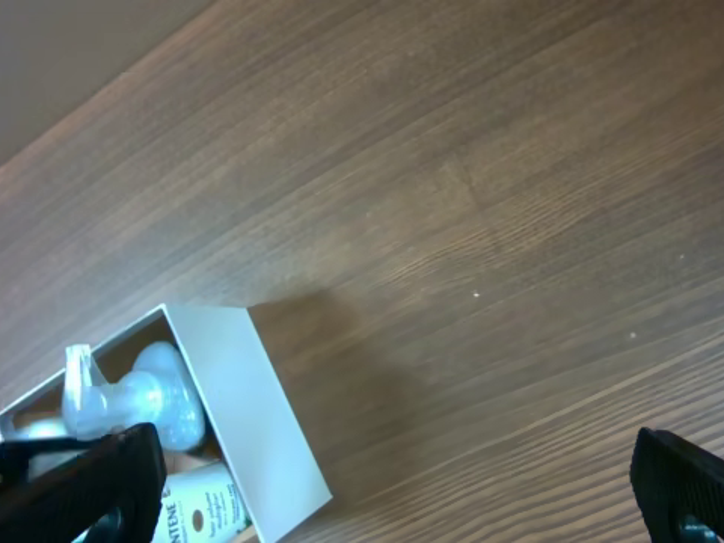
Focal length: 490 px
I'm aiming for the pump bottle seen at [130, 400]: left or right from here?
Left.
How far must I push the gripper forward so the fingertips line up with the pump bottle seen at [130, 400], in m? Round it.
0.17 m.
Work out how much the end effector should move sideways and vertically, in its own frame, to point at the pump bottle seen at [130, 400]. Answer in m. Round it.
Left by 0.18 m, down by 0.13 m.
